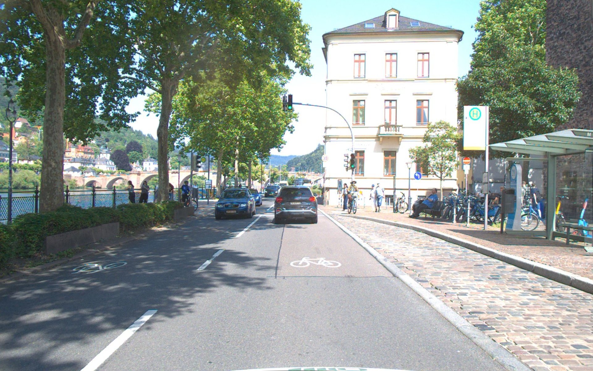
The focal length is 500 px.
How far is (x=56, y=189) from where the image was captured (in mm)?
13126

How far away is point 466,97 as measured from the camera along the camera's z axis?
17.8 m

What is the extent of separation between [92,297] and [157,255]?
14.8 ft

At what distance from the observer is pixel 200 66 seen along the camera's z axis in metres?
17.4

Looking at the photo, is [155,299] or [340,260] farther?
[340,260]

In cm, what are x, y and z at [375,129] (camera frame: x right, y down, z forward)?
(632, -431, 4264)

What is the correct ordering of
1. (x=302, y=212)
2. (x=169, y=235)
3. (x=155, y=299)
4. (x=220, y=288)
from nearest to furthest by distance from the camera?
1. (x=155, y=299)
2. (x=220, y=288)
3. (x=169, y=235)
4. (x=302, y=212)

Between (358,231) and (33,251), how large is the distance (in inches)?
362

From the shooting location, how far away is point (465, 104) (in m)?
18.2

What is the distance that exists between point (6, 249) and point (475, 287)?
337 inches

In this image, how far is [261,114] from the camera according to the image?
44723 millimetres

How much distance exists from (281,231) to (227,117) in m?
28.8

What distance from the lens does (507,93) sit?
56.0 ft

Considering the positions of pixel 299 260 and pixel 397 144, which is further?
pixel 397 144

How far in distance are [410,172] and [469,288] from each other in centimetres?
3584

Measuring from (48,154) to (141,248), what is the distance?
11.1ft

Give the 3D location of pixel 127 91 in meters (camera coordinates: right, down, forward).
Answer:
(-9.07, -4.54, 26.04)

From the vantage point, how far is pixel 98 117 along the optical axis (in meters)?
26.5

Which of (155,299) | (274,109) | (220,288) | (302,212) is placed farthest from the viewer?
(274,109)

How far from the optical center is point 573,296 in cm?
671

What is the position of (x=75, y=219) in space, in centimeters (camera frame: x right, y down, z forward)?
(-568, 89, 1253)

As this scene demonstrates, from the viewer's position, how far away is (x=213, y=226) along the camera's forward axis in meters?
19.9
